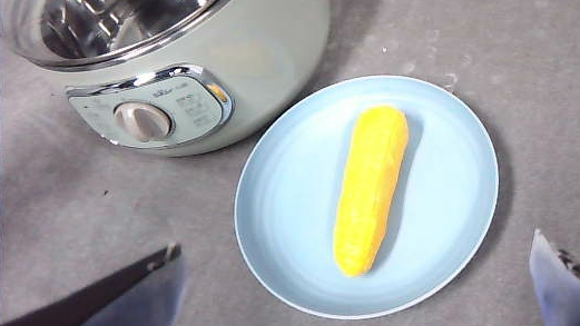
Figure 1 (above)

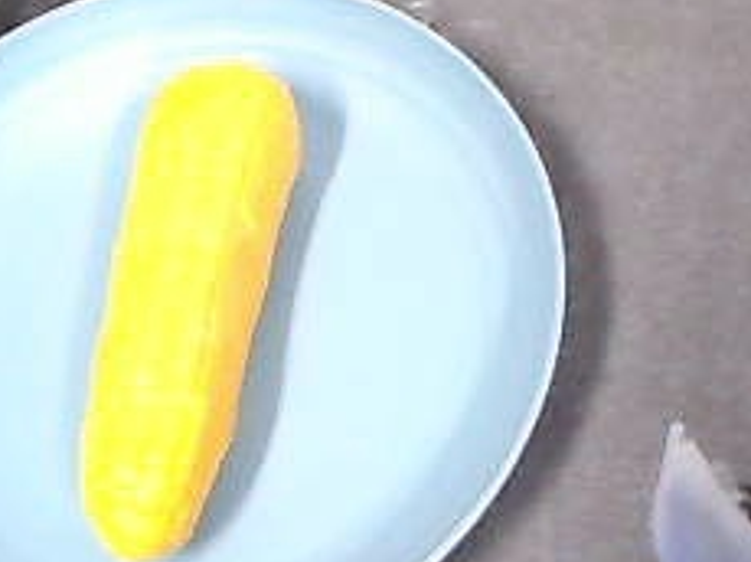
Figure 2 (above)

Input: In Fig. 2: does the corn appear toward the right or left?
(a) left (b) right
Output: a
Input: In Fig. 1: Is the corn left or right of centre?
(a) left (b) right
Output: b
